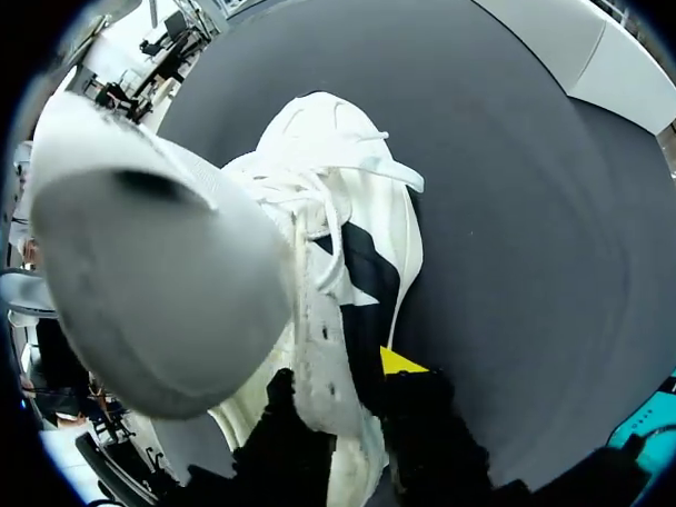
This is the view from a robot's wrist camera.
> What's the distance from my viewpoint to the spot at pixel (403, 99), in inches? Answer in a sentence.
The estimated depth of the spot at pixel (403, 99) from the camera is 6.9 inches.
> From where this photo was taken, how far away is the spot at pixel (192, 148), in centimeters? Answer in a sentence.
The z-distance from the camera to the spot at pixel (192, 148) is 25.5 centimeters.
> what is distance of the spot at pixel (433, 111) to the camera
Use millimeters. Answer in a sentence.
Looking through the camera, the spot at pixel (433, 111) is about 165 millimeters away.
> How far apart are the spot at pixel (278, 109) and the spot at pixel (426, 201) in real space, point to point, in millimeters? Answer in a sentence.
The actual distance between the spot at pixel (278, 109) and the spot at pixel (426, 201) is close to 187 millimeters.
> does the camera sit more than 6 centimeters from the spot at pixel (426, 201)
Yep
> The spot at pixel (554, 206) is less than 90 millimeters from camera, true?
Nope
